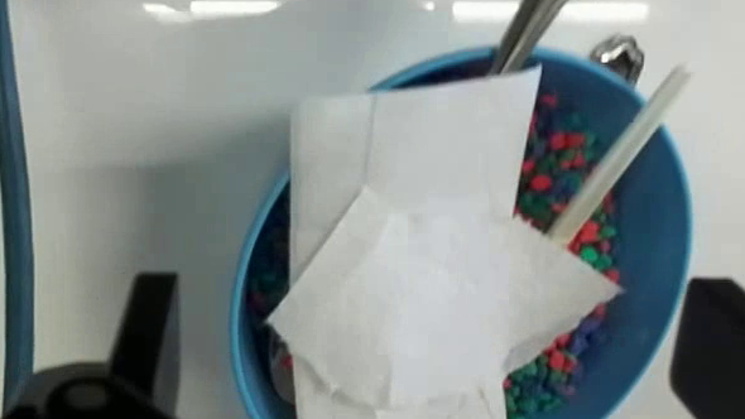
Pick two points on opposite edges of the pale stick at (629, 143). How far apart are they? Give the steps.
Actual size ≈ 7.7 cm
Opposite edges: (556, 243), (686, 67)
Apparent size = √((686 - 556)² + (243 - 67)²) = 219 px
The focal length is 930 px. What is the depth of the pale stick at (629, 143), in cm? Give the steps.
Distance = focal length × actual size / apparent size = 930 × 7.7 / 219 = 32.7 cm
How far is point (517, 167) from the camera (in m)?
0.307
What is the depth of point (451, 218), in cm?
30.2
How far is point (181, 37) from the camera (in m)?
0.321
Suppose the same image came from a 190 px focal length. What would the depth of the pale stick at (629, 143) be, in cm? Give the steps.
Distance = focal length × actual size / apparent size = 190 × 7.7 / 219 = 6.7 cm
